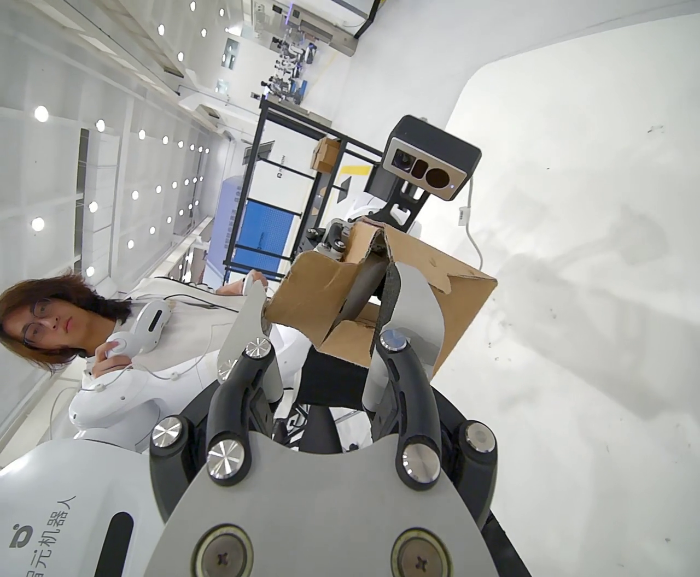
Please determine how far apart the surface at (117, 97) and the surface at (462, 11) are. No need to be exact.
Answer: The distance is about 4.52 meters.
Guess how far the surface at (462, 11) is from the lens. No need to be exact.
Answer: It's roughly 1.67 meters from the lens.
Give me the range from the camera to the surface at (117, 97). No need to be exact.
Answer: I'd estimate 3.59 meters.
Camera-wise, the surface at (237, 59) or the surface at (460, 348), which is closer?
Answer: The surface at (460, 348) sits closer.
Does the camera see the surface at (564, 227) from a shorter distance than the surface at (109, 517)? (yes/no)
Answer: no
How far is the surface at (109, 517) located from the surface at (564, 227)? No need to be exact.
Answer: 0.58 meters
